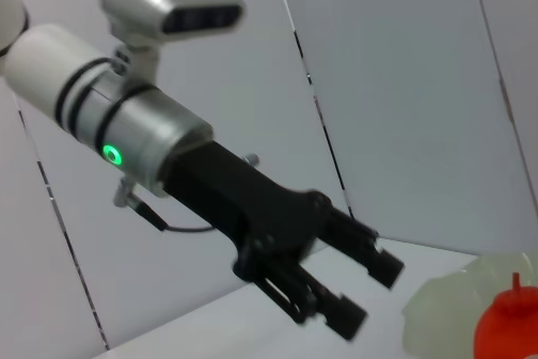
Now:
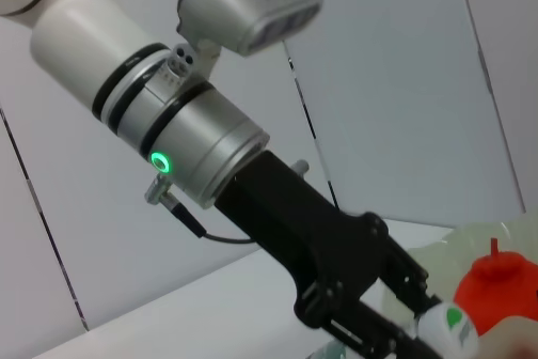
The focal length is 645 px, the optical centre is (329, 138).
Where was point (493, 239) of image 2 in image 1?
[515, 274]
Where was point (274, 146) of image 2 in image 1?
[295, 168]
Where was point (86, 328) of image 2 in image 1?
[107, 347]
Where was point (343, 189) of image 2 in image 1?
[364, 212]
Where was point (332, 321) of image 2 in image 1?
moved
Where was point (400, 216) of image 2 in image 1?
[421, 240]
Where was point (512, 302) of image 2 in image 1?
[534, 340]
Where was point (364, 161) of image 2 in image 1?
[384, 185]
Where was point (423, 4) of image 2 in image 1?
[445, 33]
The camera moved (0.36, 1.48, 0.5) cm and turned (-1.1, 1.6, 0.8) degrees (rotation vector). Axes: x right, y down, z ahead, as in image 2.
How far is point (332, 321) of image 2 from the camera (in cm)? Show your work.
Match in image 1: it moved, so can't triangulate
Depth by eye ≈ 33.4 cm
